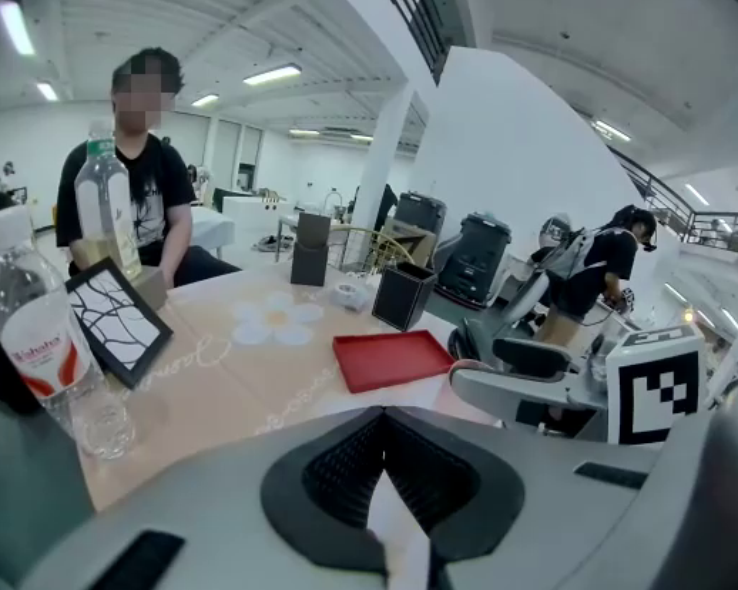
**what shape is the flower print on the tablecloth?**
It's a simple daisy shape with rounded petals around a round center.

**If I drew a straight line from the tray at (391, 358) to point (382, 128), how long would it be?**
Best guess: 2.82 m.

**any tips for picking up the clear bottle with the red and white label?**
Grip it gently around the body and keep it upright, since thin plastic can crush or tip easily.

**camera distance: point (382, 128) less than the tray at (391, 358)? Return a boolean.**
False

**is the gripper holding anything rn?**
No, there's no object visible between the jaws.

